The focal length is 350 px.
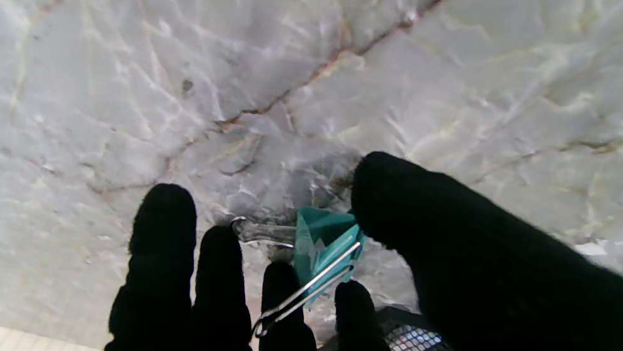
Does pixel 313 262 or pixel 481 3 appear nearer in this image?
pixel 481 3

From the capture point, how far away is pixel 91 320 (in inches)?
11.35

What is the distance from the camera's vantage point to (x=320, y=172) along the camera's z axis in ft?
0.405

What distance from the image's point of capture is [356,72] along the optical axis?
0.308ft

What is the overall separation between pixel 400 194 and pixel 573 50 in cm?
5.8

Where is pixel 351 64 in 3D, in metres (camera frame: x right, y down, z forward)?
(0.010, -0.029, 0.092)

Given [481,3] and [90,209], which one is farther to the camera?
[90,209]

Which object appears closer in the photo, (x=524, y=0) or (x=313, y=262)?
(x=524, y=0)

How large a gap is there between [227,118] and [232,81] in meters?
0.014

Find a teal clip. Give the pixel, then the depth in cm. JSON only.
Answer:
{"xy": [323, 249], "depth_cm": 12.6}

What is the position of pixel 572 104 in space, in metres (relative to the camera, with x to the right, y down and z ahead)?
(0.070, -0.019, 0.094)

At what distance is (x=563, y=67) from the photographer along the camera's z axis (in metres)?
0.087

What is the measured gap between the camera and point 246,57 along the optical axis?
0.094m

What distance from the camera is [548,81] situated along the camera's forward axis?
0.090 m

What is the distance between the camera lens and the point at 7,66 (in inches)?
4.04

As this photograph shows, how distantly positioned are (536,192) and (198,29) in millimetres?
120

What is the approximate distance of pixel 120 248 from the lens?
0.598 ft
